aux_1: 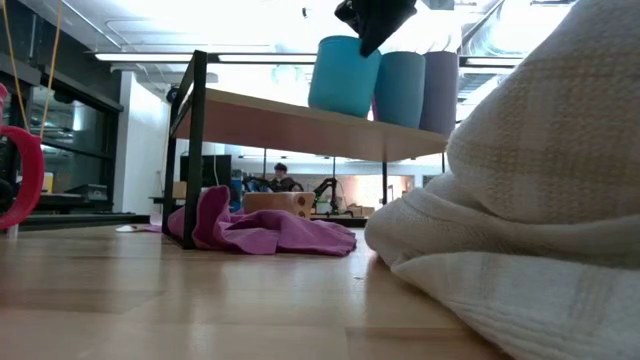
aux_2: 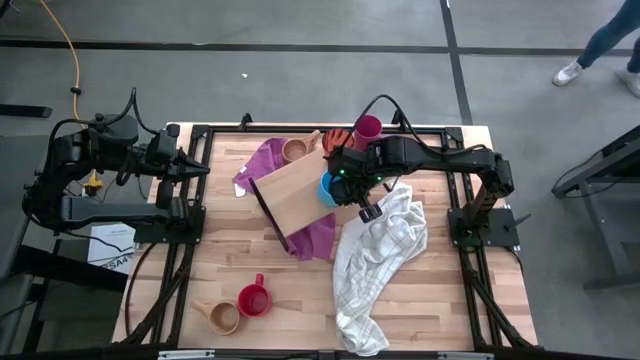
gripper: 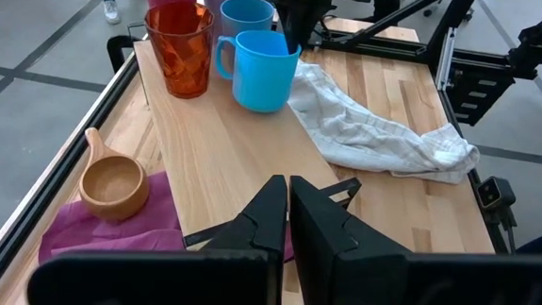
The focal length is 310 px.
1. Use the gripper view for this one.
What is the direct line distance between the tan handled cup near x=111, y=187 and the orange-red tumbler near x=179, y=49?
25.5 cm
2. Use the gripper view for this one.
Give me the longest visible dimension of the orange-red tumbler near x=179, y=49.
13.2 cm
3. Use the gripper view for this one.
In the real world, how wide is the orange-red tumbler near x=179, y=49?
7.4 cm
